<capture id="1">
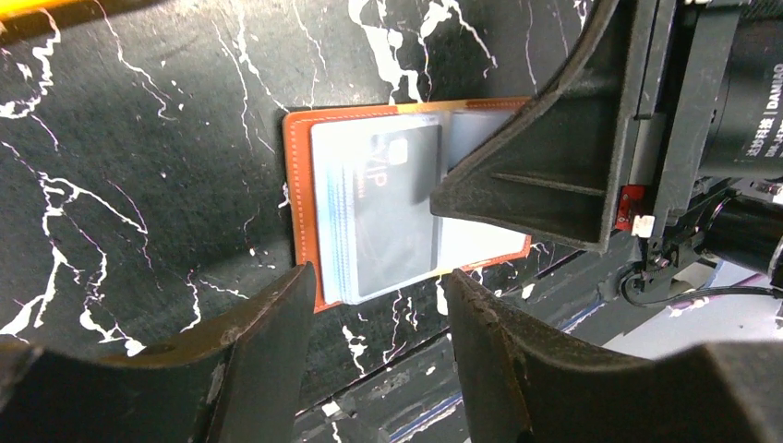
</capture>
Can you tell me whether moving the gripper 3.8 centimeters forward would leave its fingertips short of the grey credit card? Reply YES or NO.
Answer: YES
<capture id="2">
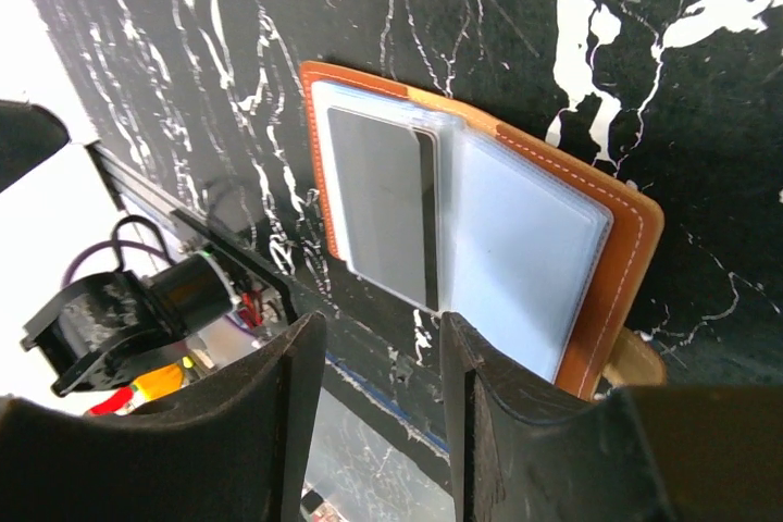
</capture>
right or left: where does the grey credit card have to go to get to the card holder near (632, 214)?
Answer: right
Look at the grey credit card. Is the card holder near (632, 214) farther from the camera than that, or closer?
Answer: closer
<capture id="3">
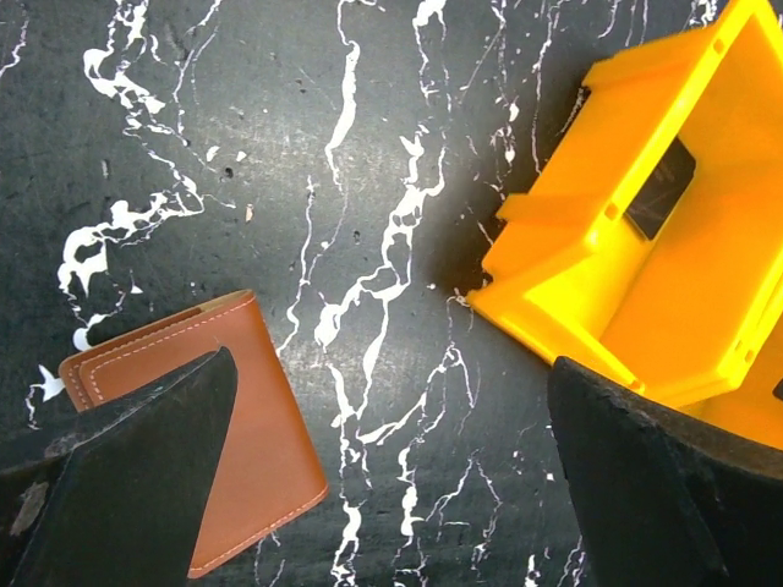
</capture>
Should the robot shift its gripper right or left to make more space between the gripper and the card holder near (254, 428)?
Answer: right
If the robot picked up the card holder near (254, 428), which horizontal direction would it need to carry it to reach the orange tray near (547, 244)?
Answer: right
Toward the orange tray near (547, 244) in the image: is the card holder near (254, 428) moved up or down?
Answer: up
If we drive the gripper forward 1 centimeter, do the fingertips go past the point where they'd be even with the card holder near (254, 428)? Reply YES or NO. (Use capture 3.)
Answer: NO
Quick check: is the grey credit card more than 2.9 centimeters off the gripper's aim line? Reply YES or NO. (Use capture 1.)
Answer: NO
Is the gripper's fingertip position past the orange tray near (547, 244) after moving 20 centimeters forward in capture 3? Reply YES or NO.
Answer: YES
